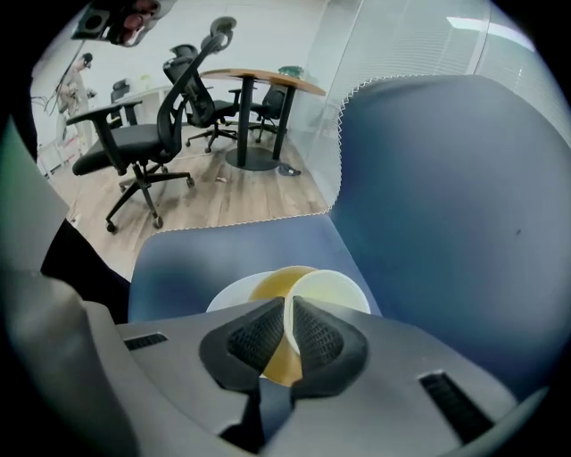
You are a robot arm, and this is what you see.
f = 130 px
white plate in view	yes
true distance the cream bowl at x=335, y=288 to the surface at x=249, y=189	103.1 cm
